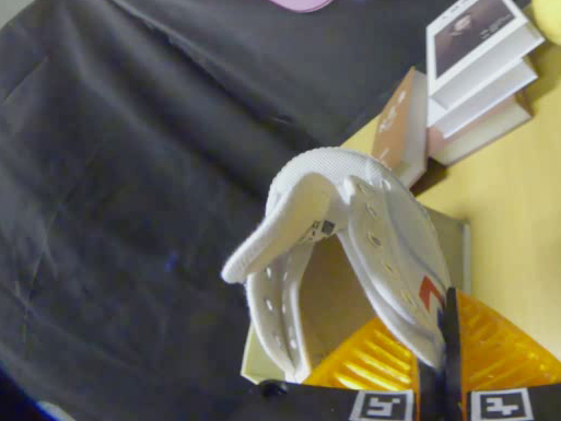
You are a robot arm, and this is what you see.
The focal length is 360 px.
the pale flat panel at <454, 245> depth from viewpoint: 37.2 cm
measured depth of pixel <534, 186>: 32.5 cm
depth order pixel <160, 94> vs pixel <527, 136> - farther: pixel <160, 94>
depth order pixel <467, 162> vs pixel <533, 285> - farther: pixel <467, 162>
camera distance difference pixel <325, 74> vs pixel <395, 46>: 16.8 cm
